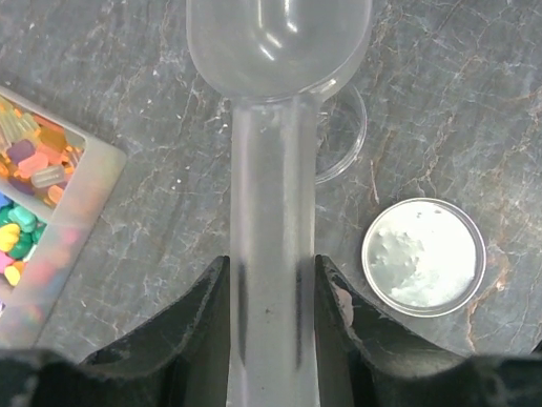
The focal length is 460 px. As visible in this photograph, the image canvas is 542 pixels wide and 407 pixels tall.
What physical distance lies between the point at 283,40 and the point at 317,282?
0.239 ft

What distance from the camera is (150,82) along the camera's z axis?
402 millimetres

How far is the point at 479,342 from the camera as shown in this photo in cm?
31.7

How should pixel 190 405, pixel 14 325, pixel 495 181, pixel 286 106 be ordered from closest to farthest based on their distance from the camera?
pixel 190 405 < pixel 286 106 < pixel 495 181 < pixel 14 325

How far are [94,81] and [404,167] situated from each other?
0.286 m

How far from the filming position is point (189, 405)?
6.6cm

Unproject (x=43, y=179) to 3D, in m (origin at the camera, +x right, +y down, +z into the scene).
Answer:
(-0.190, -0.020, 0.381)

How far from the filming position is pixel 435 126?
340 mm

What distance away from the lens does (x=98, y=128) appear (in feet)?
1.345

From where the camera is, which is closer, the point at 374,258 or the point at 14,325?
the point at 374,258

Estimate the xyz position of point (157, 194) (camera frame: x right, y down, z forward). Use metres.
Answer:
(-0.097, -0.008, 0.389)

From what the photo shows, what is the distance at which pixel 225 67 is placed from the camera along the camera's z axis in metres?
0.141

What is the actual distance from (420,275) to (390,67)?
161mm

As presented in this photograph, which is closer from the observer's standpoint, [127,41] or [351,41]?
[351,41]

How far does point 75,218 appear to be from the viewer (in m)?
0.372

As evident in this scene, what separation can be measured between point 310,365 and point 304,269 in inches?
1.17

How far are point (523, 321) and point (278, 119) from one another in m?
0.270

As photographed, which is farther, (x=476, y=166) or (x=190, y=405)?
(x=476, y=166)

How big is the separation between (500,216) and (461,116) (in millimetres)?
79

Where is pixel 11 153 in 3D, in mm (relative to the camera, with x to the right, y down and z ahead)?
(-224, -44, 394)

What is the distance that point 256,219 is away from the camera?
137 mm

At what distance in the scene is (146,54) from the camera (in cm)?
40.6

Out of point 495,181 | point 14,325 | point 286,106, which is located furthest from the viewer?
point 14,325
